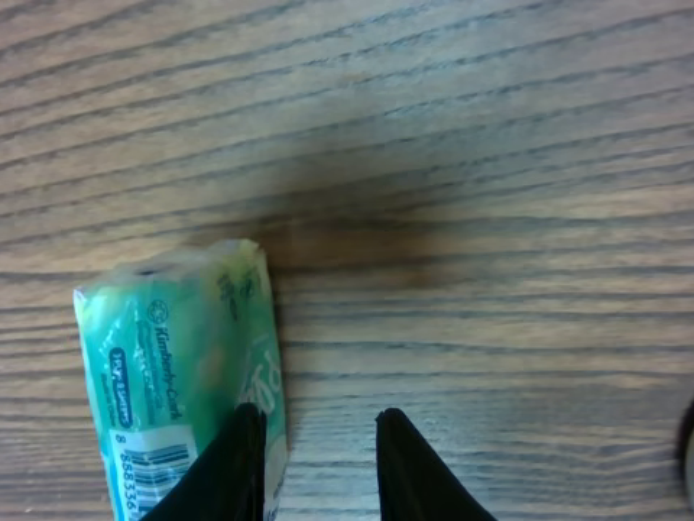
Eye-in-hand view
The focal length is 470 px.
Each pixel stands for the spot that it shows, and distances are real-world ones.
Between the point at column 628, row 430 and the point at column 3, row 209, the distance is 19.3 centimetres.
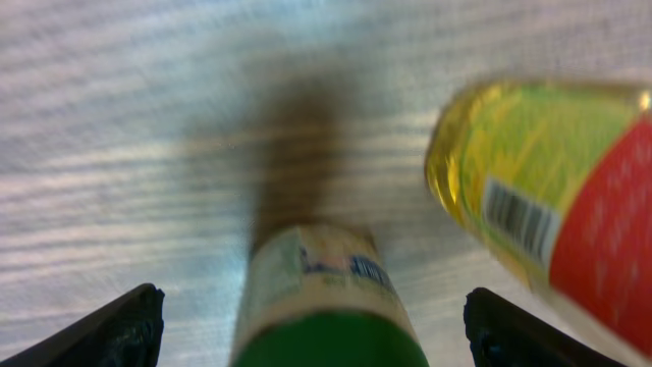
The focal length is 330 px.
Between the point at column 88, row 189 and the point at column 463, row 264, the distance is 18.0 centimetres.
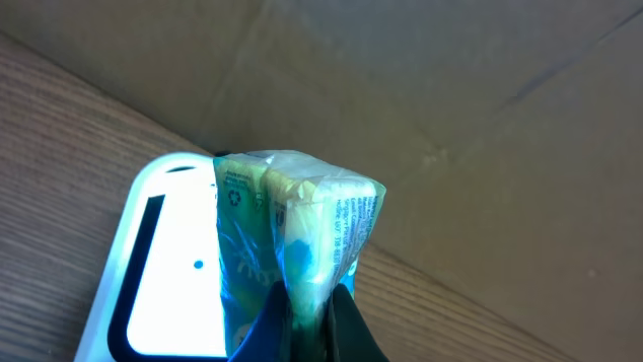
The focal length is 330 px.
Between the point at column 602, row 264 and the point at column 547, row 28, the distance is 21.3 centimetres.
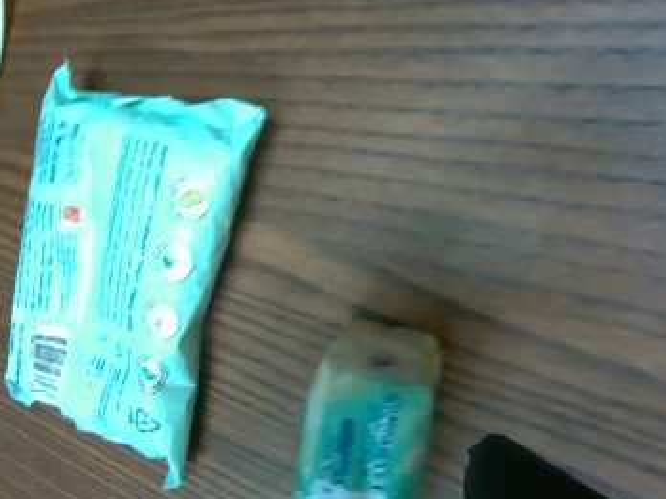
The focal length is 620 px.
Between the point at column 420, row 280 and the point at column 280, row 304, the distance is 4.4 centimetres.
